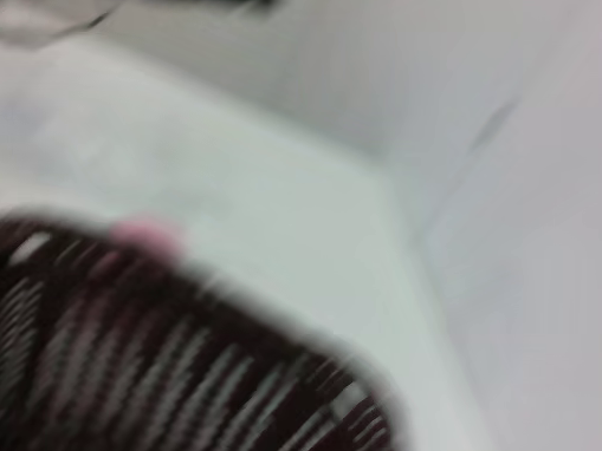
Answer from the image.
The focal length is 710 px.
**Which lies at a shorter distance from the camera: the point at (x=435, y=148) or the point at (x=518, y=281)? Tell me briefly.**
The point at (x=518, y=281) is closest.

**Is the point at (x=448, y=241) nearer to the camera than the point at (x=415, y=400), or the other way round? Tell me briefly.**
The point at (x=415, y=400), it seems.

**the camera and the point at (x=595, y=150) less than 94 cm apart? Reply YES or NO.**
YES.

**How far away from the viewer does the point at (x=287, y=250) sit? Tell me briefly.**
It's roughly 64.6 cm from the lens.

